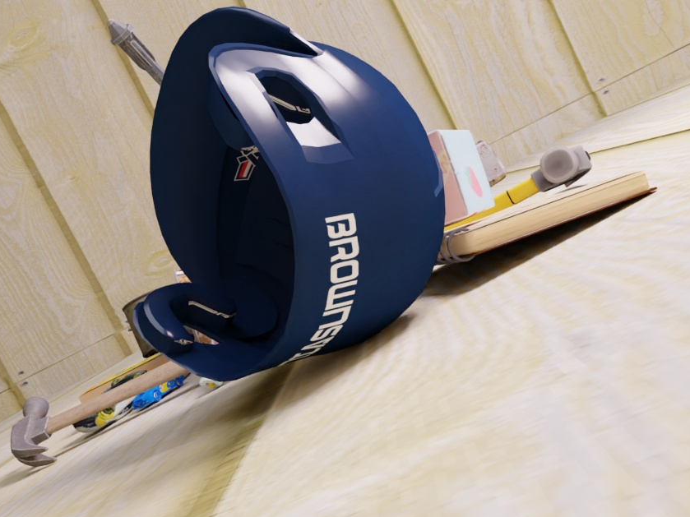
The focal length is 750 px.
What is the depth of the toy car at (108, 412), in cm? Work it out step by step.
Edge pixels: (142, 370), (88, 433)
Real size ≈ 9.5 cm
Size in pixels = √((142 − 88)² + (433 − 370)²) = 83 px
Distance = focal length × real size ÷ size in pixels = 750 × 9.5 ÷ 83 = 85.8 cm
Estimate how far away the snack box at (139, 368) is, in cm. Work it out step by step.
Edge pixels: (79, 399), (165, 356)
Real size ≈ 12.3 cm
Size in pixels = √((165 − 79)² + (399 − 356)²) = 96 px
Distance = focal length × real size ÷ size in pixels = 750 × 12.3 ÷ 96 = 96.1 cm
